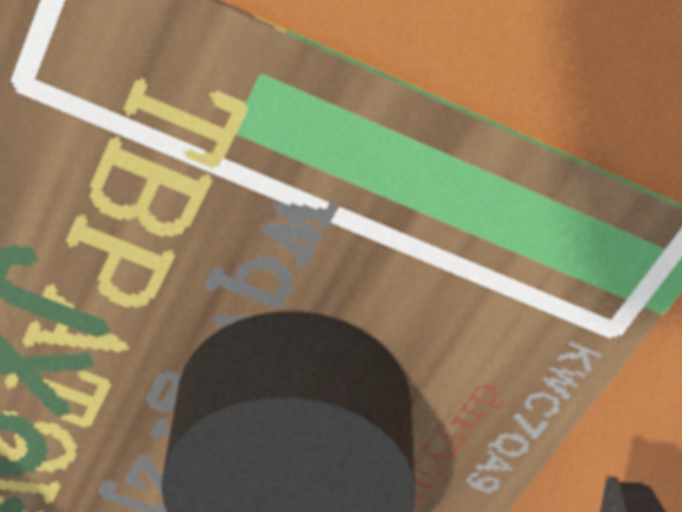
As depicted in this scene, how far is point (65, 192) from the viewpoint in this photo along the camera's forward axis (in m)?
0.15

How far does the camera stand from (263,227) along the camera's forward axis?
0.15 m

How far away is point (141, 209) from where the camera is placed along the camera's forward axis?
6.05 inches

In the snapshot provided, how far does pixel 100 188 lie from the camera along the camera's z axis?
15.2cm

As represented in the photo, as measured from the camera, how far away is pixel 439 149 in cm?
14.9

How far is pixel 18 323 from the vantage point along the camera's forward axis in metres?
0.16

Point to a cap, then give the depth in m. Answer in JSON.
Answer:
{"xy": [291, 449], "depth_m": 0.152}

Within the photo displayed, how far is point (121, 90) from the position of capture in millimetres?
145

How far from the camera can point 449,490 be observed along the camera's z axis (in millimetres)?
178
